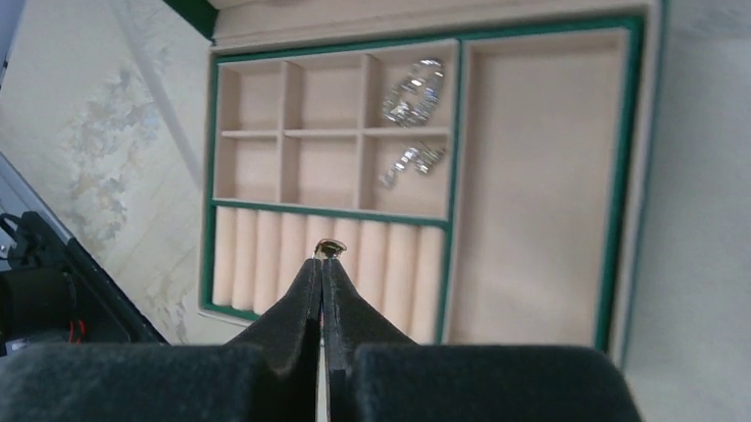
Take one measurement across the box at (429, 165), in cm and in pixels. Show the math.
True size ≈ 22.1 cm
Opposite edges: (206, 165), (644, 165)
Size in the image = 644 - 206 = 438 px
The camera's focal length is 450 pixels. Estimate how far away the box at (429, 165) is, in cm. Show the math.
Depth = focal length × true size / size in the image = 450 × 22.1 / 438 = 22.7 cm
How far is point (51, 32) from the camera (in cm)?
44.1
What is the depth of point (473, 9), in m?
0.196
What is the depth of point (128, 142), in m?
0.394
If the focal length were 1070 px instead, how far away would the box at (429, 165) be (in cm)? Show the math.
Depth = focal length × true size / size in the image = 1070 × 22.1 / 438 = 54.0 cm
